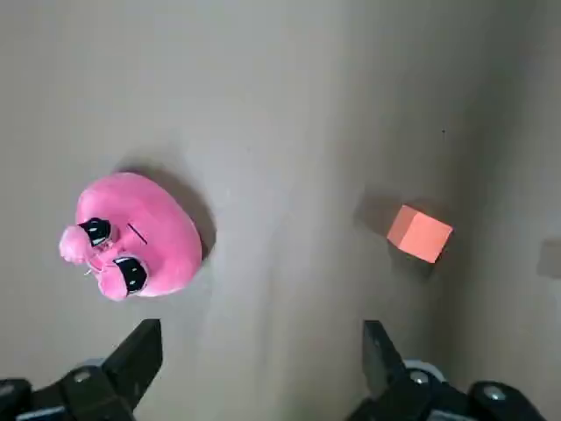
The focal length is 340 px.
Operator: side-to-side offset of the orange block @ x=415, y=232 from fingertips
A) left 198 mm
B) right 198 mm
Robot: B
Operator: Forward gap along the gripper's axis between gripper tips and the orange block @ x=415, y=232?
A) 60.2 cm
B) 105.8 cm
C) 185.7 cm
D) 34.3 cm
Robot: D
